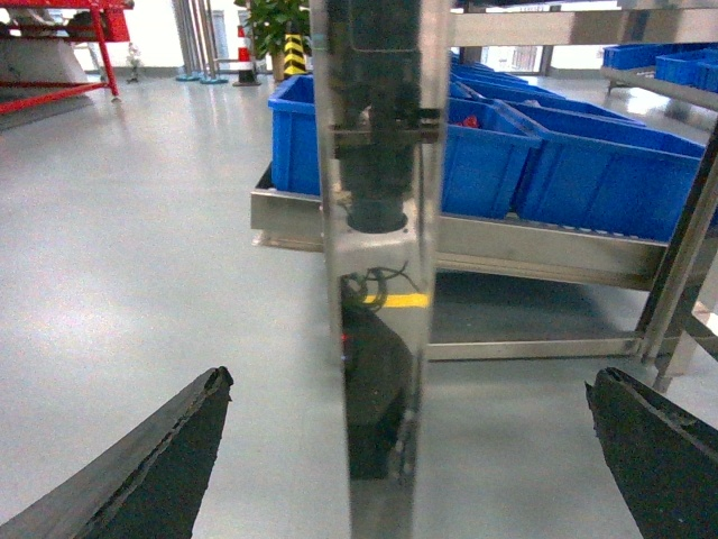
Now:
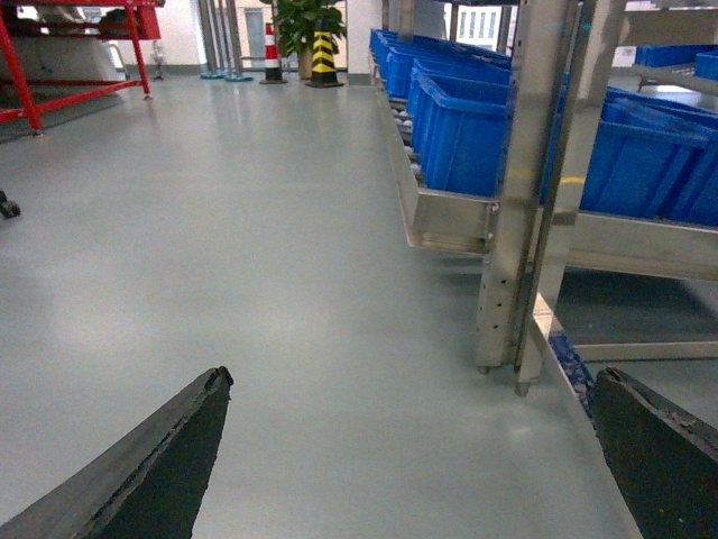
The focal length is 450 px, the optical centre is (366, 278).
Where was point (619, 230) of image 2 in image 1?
[460, 230]
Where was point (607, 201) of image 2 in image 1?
[453, 201]
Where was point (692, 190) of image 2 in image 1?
[537, 190]
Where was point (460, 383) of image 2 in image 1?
[317, 381]
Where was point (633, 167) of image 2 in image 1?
[472, 168]
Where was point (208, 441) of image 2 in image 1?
on the gripper
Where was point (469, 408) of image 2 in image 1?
[317, 405]
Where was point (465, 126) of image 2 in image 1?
[296, 127]
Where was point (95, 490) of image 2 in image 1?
on the gripper
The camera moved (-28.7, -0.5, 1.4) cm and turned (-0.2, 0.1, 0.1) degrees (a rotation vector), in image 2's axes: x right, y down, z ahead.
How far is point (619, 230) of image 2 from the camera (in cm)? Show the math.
In image 1: (460, 230)
Lens distortion: small
With the camera's turn undone = (460, 230) rotated by (0.2, -0.1, -0.1) degrees = (459, 228)
Parallax in x = 459 - 619 = -160 px
Pixels from centre = 459 - 366 = 93 px
Depth = (focal length × move right - pixels from centre × move ahead) / parallax = (450 × (-28.7) - 93 × 1.4) / (-160) = (-12915 - 130.2) / (-160) = -13045.2 / (-160) = 81.5 cm
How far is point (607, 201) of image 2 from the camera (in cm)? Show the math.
In image 1: (453, 201)
Lens distortion: small
With the camera's turn undone = (453, 201) rotated by (0.2, -0.1, -0.1) degrees = (452, 199)
Parallax in x = 452 - 607 = -155 px
Pixels from centre = 452 - 366 = 86 px
Depth = (focal length × move right - pixels from centre × move ahead) / parallax = (450 × (-28.7) - 86 × 1.4) / (-155) = (-12915 - 120.4) / (-155) = -13035.4 / (-155) = 84.1 cm
